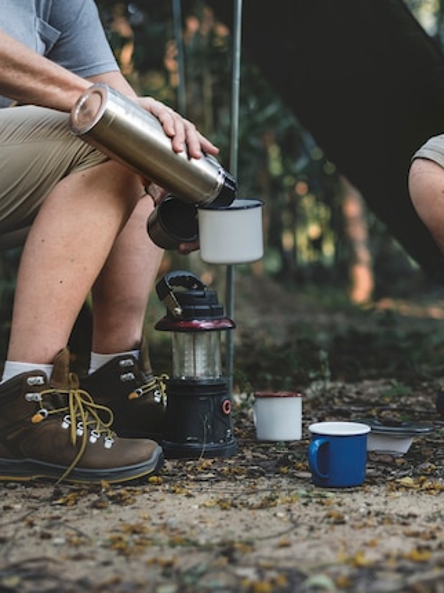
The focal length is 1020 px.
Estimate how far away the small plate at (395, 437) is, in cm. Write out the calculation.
Endpoints: (365, 422), (433, 428)
Actual size ≈ 14.9 cm
Apparent size = √((433 − 365)² + (428 − 422)²) = 68 px
Depth = focal length × actual size / apparent size = 1020 × 14.9 / 68 = 223.5 cm
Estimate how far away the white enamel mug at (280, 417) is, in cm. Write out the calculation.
Endpoints: (277, 392), (277, 442)
Actual size ≈ 11.9 cm
Apparent size = 442 − 392 = 50 px
Depth = focal length × actual size / apparent size = 1020 × 11.9 / 50 = 242.8 cm
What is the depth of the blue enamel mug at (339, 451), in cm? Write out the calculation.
Endpoints: (339, 421), (339, 488)
Actual size ≈ 12.5 cm
Apparent size = 488 − 421 = 67 px
Depth = focal length × actual size / apparent size = 1020 × 12.5 / 67 = 190.3 cm
